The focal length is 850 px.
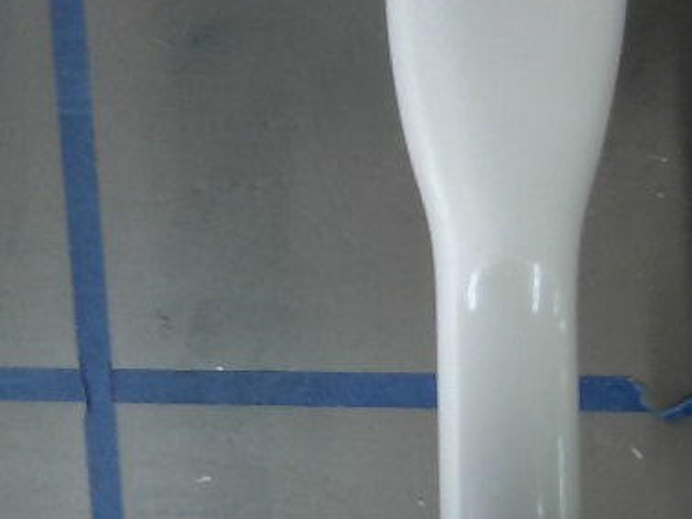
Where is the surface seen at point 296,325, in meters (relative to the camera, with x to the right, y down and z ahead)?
(-0.014, 0.018, 0.238)

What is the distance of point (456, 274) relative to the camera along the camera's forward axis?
5.37 inches

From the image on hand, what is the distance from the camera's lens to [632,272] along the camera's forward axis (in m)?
0.215

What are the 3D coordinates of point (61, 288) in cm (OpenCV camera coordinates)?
(-8.1, 0.9, 25.4)

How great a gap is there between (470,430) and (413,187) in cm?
10.5

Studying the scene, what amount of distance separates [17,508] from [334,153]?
145mm

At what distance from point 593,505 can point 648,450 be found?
0.071 ft

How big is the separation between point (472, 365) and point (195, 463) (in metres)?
0.139

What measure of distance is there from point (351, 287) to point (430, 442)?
0.048m

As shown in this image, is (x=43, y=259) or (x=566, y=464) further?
(x=43, y=259)

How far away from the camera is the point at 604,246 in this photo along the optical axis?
8.50 inches

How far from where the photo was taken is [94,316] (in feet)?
0.829

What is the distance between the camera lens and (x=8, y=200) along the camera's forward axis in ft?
0.839

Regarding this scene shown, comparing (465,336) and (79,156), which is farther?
(79,156)

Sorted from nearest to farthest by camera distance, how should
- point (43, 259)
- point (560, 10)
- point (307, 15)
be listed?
point (560, 10), point (307, 15), point (43, 259)

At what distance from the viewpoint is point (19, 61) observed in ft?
0.824

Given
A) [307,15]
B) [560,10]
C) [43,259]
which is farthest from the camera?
[43,259]

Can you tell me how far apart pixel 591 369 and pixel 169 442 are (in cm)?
12.2

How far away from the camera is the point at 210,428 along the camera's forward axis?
0.811 feet

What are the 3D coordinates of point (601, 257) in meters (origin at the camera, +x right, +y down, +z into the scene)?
(0.066, -0.001, 0.216)

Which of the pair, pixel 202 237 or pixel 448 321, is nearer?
pixel 448 321

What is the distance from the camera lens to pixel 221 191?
0.240 meters

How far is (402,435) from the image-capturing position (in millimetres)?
234
